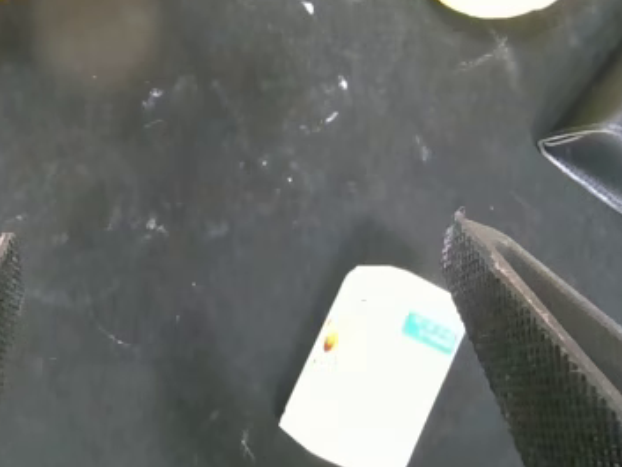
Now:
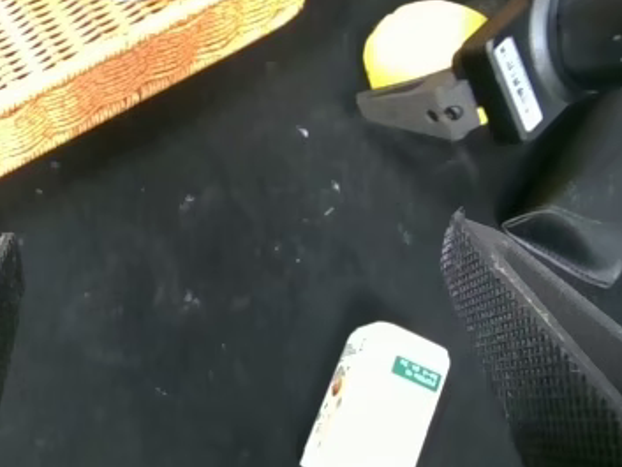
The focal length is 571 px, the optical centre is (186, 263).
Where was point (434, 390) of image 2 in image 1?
[448, 352]
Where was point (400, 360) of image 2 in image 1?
[413, 317]
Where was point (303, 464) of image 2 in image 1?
[282, 425]
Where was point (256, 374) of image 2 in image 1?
[232, 319]
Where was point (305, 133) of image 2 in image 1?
[310, 7]
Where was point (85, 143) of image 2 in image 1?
[12, 7]
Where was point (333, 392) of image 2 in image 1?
[325, 346]
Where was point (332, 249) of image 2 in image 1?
[333, 165]
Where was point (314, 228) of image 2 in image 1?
[313, 137]
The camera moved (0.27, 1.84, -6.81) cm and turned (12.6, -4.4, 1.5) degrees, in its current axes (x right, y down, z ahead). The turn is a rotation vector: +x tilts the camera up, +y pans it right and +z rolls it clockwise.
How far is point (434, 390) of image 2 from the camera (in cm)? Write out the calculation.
In image 1: (448, 352)
Lens distortion: small
Without the rotation = (448, 352) rotated by (-12.6, 4.4, -1.5) degrees = (526, 486)
Parallax in y = 486 - 390 = 96 px
Pixels from centre = 486 - 263 = 223 px
Depth = (focal length × move down - pixels from centre × move ahead) / parallax = (571 × 1.84 - 223 × (-6.81)) / 96 = (1050.64 - (-1518.63)) / 96 = 2569.27 / 96 = 26.8 cm
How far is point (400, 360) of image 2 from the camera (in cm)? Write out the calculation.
In image 1: (413, 317)
Lens distortion: small
Without the rotation = (413, 317) rotated by (-12.6, 4.4, -1.5) degrees = (481, 446)
Parallax in y = 446 - 360 = 86 px
Pixels from centre = 446 - 263 = 183 px
Depth = (focal length × move down - pixels from centre × move ahead) / parallax = (571 × 1.84 - 183 × (-6.81)) / 86 = (1050.64 - (-1246.23)) / 86 = 2296.87 / 86 = 26.7 cm
